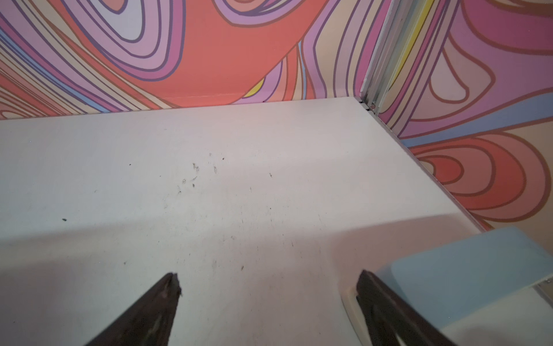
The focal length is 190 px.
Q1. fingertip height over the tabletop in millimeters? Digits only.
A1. 79

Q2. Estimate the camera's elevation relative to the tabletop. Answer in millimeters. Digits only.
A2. 182

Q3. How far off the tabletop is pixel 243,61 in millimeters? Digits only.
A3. 59

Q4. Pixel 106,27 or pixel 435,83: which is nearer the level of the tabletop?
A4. pixel 435,83

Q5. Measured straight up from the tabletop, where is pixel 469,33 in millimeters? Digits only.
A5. 122

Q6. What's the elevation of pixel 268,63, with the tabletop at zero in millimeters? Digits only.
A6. 54

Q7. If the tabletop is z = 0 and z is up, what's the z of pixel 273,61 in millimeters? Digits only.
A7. 57

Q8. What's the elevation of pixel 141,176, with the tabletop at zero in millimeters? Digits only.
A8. 0

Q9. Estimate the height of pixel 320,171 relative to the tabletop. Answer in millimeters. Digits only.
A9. 0

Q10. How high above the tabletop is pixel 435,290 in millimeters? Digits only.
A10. 63

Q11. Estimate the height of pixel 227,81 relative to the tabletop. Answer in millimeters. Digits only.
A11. 27

